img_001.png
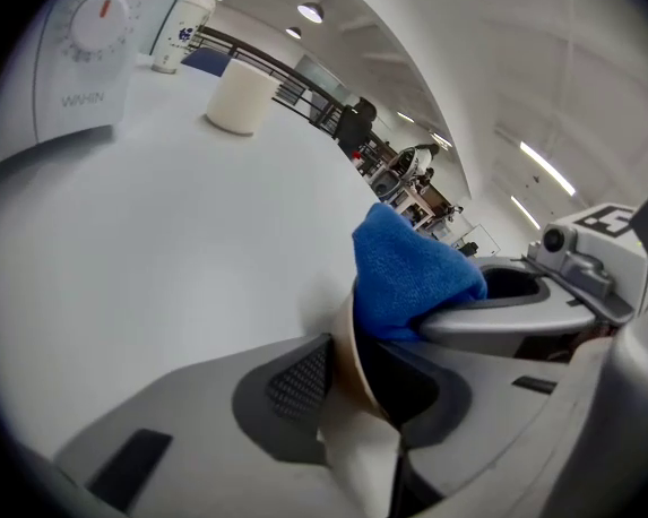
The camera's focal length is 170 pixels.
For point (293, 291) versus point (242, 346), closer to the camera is point (242, 346).
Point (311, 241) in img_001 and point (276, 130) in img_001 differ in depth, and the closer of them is point (311, 241) in img_001.
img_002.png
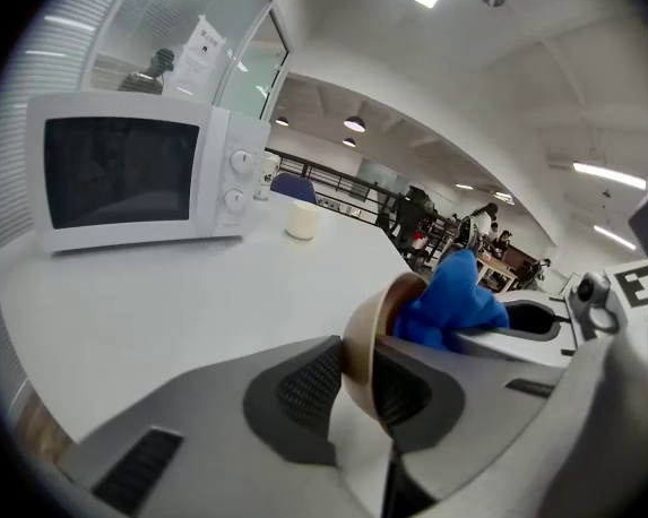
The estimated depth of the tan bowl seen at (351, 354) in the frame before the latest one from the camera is 0.092 m.
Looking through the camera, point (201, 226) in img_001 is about 0.109 m away.
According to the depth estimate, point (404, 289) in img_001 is 0.074 m from the camera.
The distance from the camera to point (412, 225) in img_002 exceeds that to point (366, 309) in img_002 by 1.646 m.
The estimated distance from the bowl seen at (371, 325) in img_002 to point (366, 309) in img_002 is 0.011 m.
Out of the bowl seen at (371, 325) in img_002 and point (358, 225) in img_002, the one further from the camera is point (358, 225) in img_002.
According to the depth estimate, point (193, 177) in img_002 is 0.234 m from the camera.
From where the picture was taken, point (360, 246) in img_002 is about 0.580 m away.
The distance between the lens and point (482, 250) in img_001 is 4.185 m.
